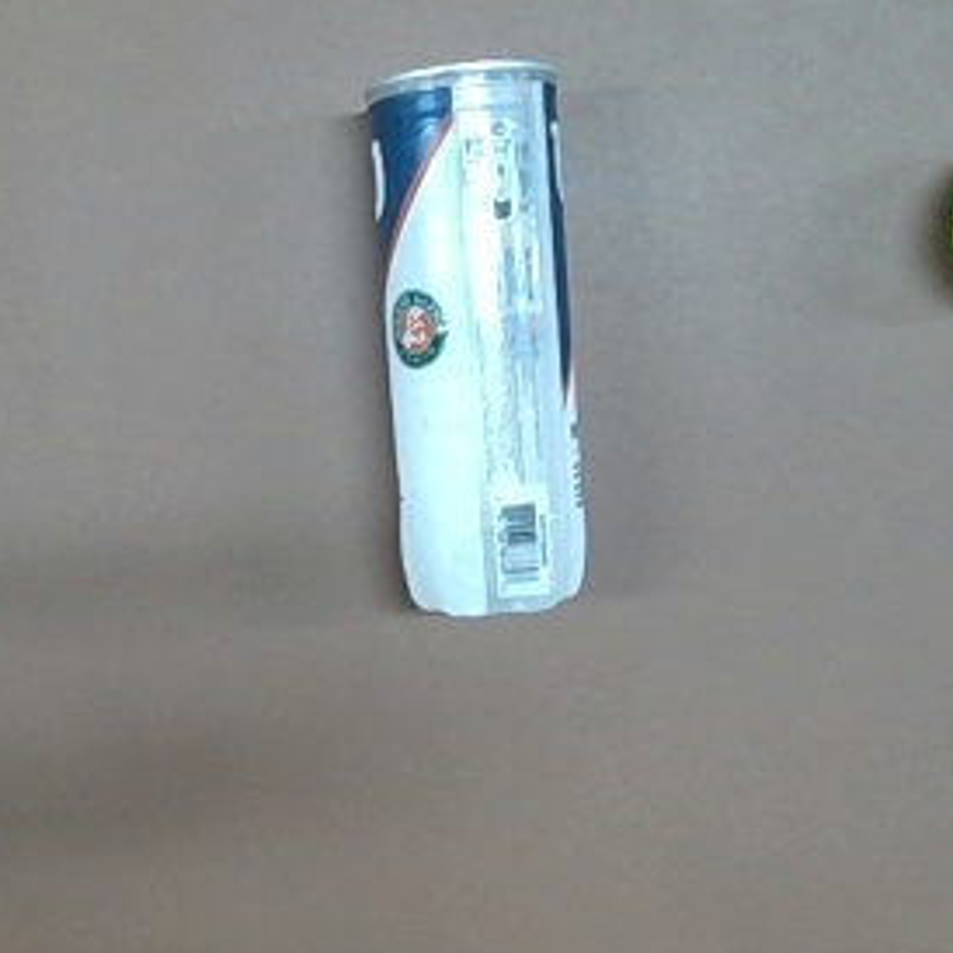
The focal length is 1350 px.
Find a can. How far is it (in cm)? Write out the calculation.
Position in the image: (474, 307)
Edge pixels: (460, 65), (497, 610)
Size in the image = sqrt((497 - 460)^2 + (610 - 65)^2) = 546 px
Real size ≈ 20.5 cm
Distance from the camera = focal length * real size / size in the image = 1350 * 20.5 / 546 = 50.7 cm
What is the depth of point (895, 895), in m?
0.615
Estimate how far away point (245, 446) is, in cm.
59.2
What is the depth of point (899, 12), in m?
0.546
